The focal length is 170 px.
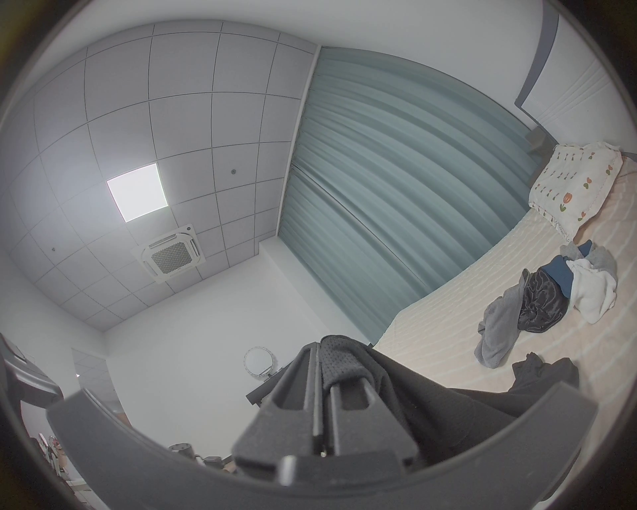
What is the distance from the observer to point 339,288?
2811 mm

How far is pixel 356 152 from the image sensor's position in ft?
5.394

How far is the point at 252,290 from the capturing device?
10.400ft

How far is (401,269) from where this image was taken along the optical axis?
180.9 centimetres

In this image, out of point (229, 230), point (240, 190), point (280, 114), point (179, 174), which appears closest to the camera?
point (179, 174)

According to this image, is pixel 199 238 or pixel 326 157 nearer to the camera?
pixel 326 157

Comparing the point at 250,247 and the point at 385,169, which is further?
the point at 250,247

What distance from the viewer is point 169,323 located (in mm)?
2315

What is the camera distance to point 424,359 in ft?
2.128

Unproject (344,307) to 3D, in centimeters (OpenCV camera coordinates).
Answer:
(47.0, 90.1, 291.6)

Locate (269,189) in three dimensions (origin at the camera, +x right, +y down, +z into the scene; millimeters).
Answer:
(-776, -1052, 2592)

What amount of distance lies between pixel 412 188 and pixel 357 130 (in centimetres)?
82.1

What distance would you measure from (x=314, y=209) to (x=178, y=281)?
267.1cm

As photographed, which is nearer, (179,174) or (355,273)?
(179,174)

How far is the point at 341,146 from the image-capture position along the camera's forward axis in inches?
67.83

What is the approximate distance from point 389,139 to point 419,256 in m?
1.180

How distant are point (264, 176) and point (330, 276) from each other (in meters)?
1.887

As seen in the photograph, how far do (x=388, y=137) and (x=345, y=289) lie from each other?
212.5 cm

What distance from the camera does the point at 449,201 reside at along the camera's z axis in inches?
47.09

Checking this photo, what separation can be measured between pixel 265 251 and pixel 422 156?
3.000 metres

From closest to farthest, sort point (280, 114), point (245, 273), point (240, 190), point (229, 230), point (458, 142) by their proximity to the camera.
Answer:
1. point (458, 142)
2. point (280, 114)
3. point (240, 190)
4. point (229, 230)
5. point (245, 273)

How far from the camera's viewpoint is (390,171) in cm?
147.7

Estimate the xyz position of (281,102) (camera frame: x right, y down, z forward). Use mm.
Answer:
(-434, -1832, 1608)
